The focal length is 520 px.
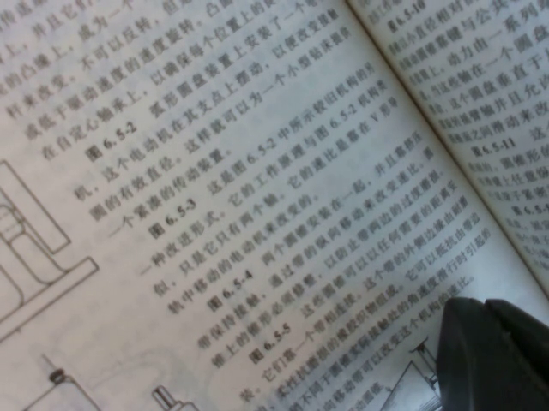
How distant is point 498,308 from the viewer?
0.351 ft

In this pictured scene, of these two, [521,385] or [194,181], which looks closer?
[521,385]

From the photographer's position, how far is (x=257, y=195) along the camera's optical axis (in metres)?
0.09

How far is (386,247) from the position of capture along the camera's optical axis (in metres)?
0.10

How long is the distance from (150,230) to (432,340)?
6.0 centimetres

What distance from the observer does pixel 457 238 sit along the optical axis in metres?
0.10

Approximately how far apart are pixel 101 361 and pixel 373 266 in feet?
0.17

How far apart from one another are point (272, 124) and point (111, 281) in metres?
0.04

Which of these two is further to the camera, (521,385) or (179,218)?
(179,218)

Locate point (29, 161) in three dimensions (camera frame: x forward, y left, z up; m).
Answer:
(0.091, 0.042, 0.009)

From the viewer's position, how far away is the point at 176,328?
99 millimetres

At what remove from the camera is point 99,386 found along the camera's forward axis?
95 millimetres

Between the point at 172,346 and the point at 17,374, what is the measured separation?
0.03m

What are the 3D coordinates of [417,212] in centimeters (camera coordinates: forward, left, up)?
(10.1, -2.8, 0.0)

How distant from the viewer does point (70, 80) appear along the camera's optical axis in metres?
0.09

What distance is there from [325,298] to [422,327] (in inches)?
0.88

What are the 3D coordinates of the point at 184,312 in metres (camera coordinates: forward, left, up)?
(0.100, 0.017, -0.019)

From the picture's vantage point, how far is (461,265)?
10.6 centimetres

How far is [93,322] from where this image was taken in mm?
95

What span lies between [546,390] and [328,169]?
0.161 feet
